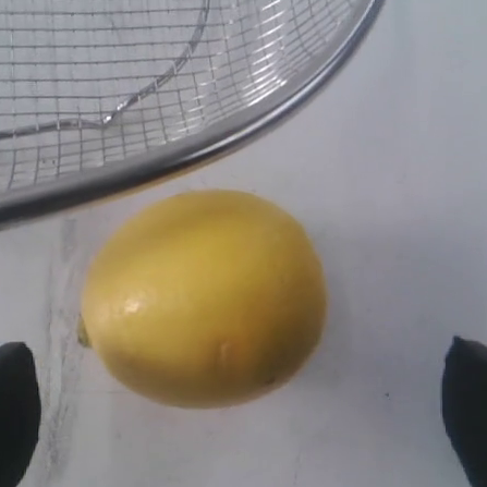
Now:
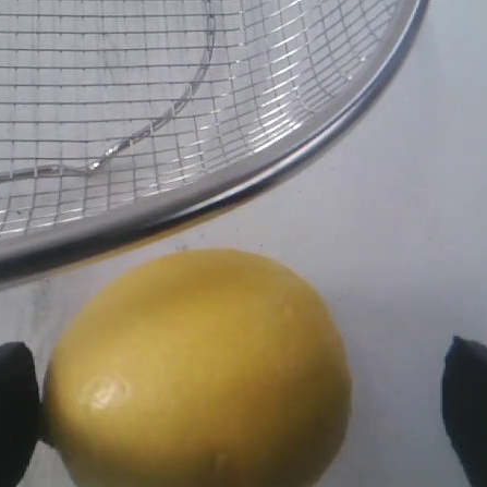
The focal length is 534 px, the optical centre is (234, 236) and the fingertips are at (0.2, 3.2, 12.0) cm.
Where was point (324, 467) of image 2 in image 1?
[306, 356]
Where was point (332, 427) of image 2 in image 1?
[312, 328]
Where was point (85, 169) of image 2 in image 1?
[100, 122]
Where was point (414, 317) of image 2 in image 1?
[392, 248]
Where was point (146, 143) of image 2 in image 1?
[152, 98]
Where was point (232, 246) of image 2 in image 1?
[231, 187]
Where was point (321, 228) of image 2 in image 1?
[307, 172]
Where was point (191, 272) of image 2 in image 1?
[197, 208]
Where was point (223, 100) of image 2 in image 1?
[219, 58]
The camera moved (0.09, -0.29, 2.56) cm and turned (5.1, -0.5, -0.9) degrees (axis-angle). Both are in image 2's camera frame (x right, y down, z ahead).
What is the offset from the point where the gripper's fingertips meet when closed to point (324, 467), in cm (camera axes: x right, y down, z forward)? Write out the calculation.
Match in image 1: (306, 356)
Lens distortion: small
Corrected for the turn = (306, 356) rotated by (-5.1, 0.5, 0.9) degrees = (310, 408)
Shift in y = 408 - 467 = -59 px
Pixels from centre = 408 - 236 = 172 px
Depth = (focal length * move down - pixels from centre * move ahead) / shift = (534 * (-0.29) - 172 * 2.56) / (-59) = (-154.86 - 440.32) / (-59) = -595.18 / (-59) = 10.1 cm
Right of the camera = (x - centre x) * depth / focal length = (324 - 234) * 10.1 / 534 = 1.7 cm
Down from the camera = (y - centre y) * depth / focal length = (467 - 236) * 10.1 / 534 = 4.4 cm
Offset = (right, down, depth) - fingertips = (1.7, 4.4, 10.1) - (0.2, 3.2, 12.0) = (1.5, 1.2, -1.9) cm
Would closing now pinch that exact spot? yes
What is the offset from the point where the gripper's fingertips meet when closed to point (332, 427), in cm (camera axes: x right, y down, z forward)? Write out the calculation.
Match in image 1: (312, 328)
Lens distortion: small
Corrected for the turn = (312, 328) rotated by (-5.1, 0.5, 0.9) degrees = (316, 379)
Shift in y = 379 - 427 = -48 px
Pixels from centre = 379 - 236 = 143 px
Depth = (focal length * move down - pixels from centre * move ahead) / shift = (534 * (-0.29) - 143 * 2.56) / (-48) = (-154.86 - 366.08) / (-48) = -520.94 / (-48) = 10.9 cm
Right of the camera = (x - centre x) * depth / focal length = (332 - 234) * 10.9 / 534 = 2.0 cm
Down from the camera = (y - centre y) * depth / focal length = (427 - 236) * 10.9 / 534 = 3.9 cm
Offset = (right, down, depth) - fingertips = (2.0, 3.9, 10.9) - (0.2, 3.2, 12.0) = (1.8, 0.7, -1.1) cm
Would closing now pinch that exact spot? yes
